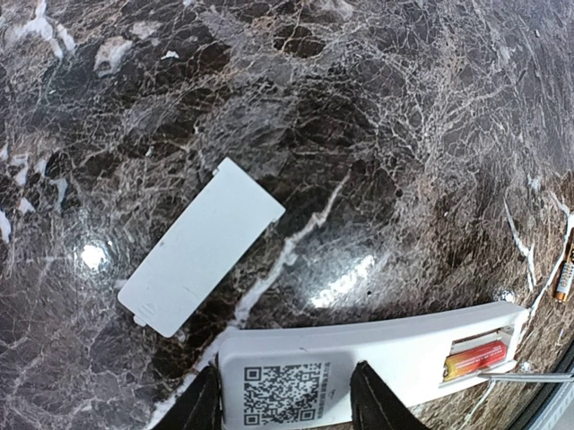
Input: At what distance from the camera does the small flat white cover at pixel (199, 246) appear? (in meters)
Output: 0.097
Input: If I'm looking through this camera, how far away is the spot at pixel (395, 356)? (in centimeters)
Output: 9.7
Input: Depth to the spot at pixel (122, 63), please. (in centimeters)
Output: 9.0
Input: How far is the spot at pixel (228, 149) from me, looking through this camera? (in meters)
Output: 0.101
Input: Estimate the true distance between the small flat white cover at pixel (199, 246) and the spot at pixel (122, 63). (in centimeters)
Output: 7.1
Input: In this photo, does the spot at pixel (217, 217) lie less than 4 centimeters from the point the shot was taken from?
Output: No
